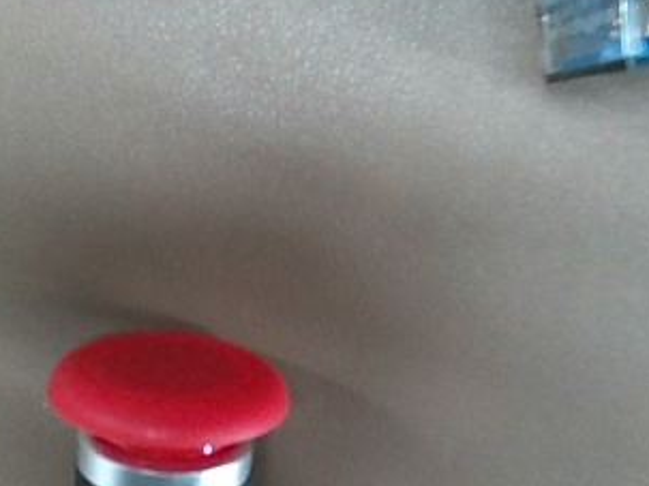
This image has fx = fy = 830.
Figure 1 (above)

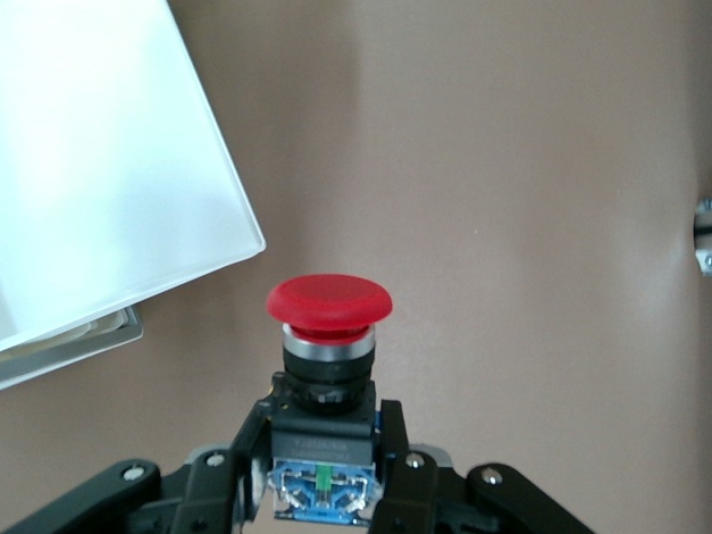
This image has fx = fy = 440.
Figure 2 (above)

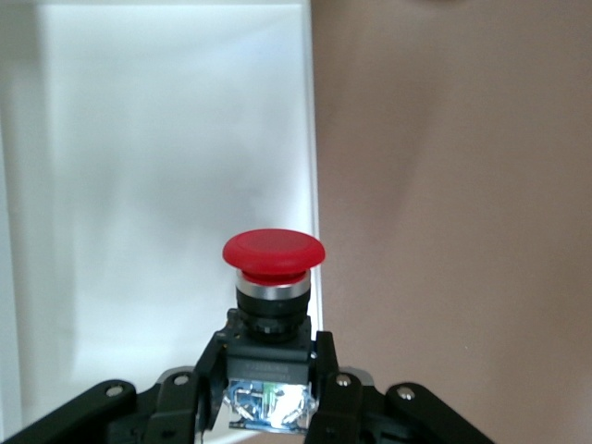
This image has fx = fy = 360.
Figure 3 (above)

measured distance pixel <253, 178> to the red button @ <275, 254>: 0.218 meters.
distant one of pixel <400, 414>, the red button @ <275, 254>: The red button @ <275, 254>.
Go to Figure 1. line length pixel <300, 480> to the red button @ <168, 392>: 0.042 meters.
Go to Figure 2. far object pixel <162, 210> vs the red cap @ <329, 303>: Pixel <162, 210>.
